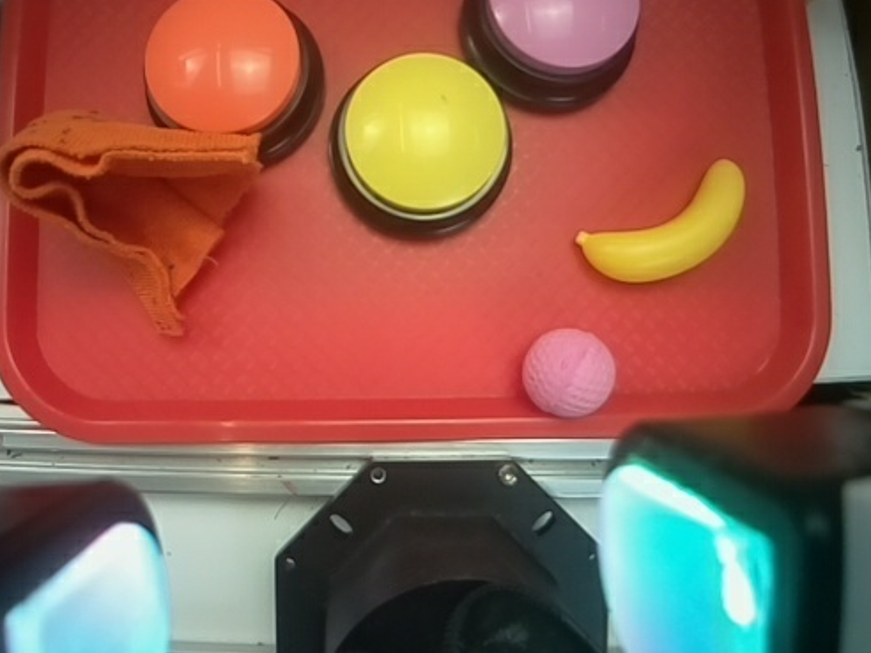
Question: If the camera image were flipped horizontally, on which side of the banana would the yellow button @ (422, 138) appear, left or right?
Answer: right

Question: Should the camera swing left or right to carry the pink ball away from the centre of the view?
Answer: left

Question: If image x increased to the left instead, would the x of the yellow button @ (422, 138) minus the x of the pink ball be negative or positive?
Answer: positive

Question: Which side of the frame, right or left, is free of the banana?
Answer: left

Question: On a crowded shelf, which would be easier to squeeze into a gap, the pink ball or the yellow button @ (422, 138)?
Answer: the pink ball

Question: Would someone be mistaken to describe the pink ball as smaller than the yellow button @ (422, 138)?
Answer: no

